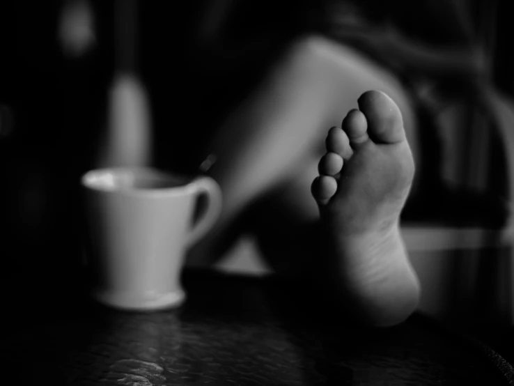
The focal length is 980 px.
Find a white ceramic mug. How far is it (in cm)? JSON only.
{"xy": [144, 233], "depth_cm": 74.0}
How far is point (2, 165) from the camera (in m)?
1.109
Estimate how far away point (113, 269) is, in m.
0.750
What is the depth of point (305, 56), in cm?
97.4
